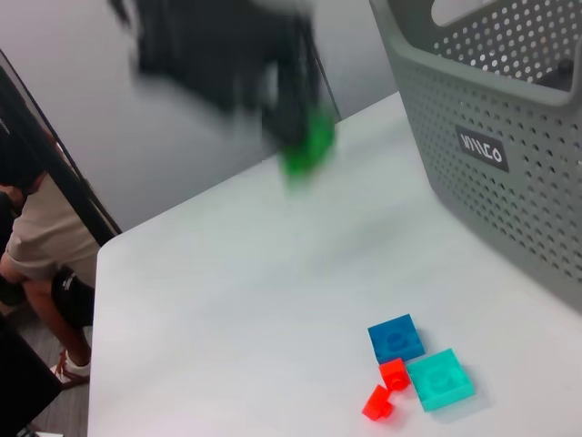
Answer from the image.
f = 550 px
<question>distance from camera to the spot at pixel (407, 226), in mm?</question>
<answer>Around 494 millimetres</answer>
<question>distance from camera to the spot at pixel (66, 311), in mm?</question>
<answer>Around 1560 millimetres</answer>
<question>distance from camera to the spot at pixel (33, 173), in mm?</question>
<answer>Around 1315 millimetres</answer>
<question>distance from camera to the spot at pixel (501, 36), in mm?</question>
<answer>Around 509 millimetres</answer>
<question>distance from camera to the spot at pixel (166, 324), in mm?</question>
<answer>Around 520 millimetres</answer>
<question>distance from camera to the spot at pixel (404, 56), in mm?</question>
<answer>Around 386 millimetres</answer>
